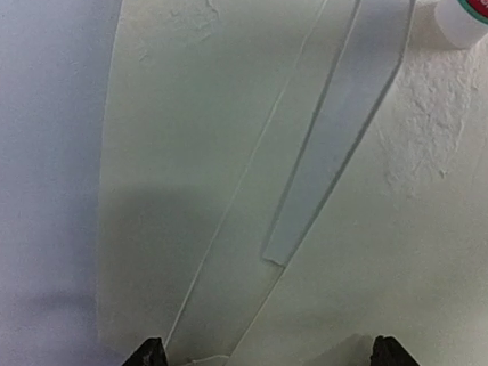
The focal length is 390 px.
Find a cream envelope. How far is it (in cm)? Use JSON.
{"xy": [466, 211], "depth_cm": 10.0}
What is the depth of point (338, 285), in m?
0.098
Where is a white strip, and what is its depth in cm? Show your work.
Position in the image: (347, 120)
Edge pixels: (327, 82), (378, 101)
Apparent size = √((378 - 327)² + (101 - 82)²) = 54 px
True size ≈ 1.5 cm
Depth = focal length · true size / apparent size = 390 · 1.5 / 54 = 10.8 cm
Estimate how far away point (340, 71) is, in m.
0.106
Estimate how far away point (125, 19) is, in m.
0.109
